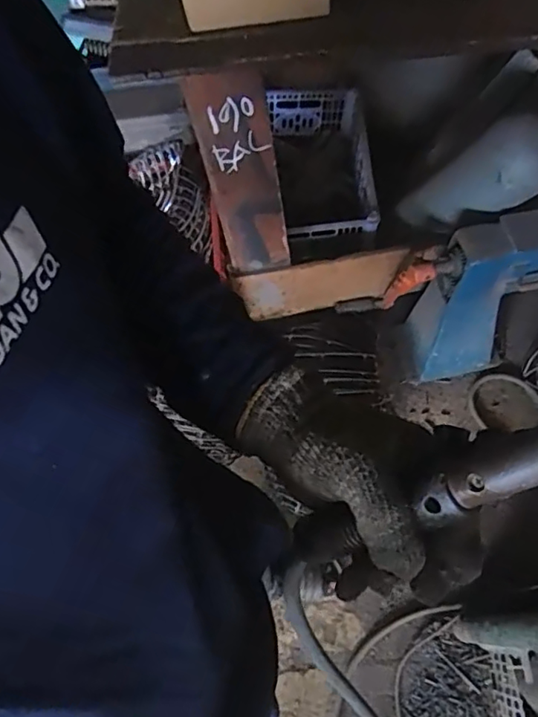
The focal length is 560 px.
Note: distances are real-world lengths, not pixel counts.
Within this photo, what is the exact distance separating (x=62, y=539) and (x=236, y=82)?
786mm

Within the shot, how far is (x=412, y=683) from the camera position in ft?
3.558

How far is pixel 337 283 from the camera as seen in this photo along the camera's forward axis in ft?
4.239

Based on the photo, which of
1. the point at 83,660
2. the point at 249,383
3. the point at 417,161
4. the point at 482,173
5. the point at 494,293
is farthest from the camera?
the point at 417,161

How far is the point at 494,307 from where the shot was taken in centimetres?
117.2

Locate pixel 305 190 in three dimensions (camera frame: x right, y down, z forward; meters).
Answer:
(0.108, -0.481, 1.605)

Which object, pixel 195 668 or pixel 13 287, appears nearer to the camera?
pixel 13 287

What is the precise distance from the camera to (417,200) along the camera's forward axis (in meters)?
1.238

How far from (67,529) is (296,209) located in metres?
1.521

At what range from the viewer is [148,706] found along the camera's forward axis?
22.8 cm

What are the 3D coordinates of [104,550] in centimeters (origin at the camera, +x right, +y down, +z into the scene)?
(-6.2, 7.4, 22.4)

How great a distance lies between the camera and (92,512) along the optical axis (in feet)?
0.721

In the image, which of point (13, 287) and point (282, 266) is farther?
point (282, 266)

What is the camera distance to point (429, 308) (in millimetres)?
1193

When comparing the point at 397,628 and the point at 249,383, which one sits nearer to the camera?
the point at 249,383

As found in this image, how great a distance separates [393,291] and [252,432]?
0.938 m

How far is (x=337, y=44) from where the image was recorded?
2.655 ft

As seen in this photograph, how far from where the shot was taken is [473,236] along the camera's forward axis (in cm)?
104.7

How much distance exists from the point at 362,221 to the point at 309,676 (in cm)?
95.8

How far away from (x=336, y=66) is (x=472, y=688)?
146.1 cm

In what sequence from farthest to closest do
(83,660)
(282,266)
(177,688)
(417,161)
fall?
(417,161) > (282,266) > (177,688) > (83,660)

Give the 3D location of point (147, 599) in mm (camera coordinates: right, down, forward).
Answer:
(-49, 100, 239)

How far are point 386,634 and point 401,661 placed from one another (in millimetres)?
55
